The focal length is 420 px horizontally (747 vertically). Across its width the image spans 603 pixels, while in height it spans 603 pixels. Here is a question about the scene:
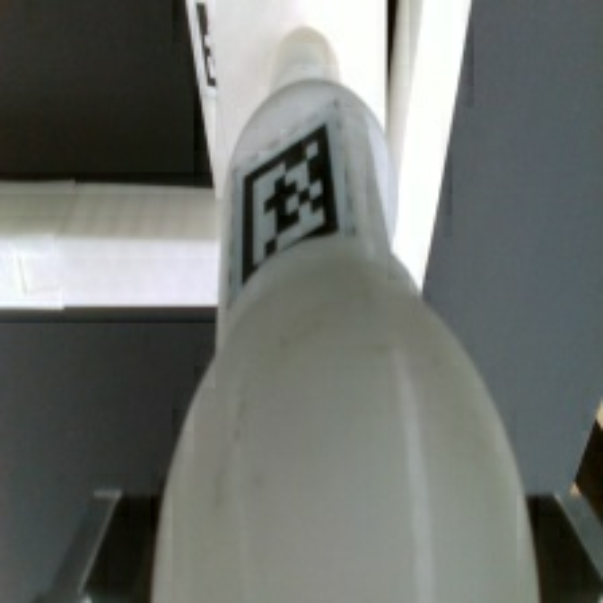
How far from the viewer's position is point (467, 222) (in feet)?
0.80

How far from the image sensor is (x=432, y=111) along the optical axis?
184mm

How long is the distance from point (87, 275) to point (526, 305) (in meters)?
0.25

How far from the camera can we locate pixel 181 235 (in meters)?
0.19

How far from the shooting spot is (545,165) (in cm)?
23.7

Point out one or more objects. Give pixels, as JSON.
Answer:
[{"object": "bulb", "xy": [324, 324]}]

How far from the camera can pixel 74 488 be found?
0.882ft

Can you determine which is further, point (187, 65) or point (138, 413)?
point (138, 413)

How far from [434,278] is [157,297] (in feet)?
0.51

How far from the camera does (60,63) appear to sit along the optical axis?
0.619 feet

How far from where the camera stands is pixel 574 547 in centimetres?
8.2

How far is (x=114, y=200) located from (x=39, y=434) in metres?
0.11

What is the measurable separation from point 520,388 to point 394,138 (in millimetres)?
162

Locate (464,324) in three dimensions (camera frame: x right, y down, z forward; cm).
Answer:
(9.9, 1.0, 26.6)

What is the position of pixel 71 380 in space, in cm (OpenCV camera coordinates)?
(-13.3, 2.7, 24.3)

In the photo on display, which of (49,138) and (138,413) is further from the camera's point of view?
(138,413)

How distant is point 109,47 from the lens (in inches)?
7.45

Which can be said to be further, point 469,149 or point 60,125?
point 469,149
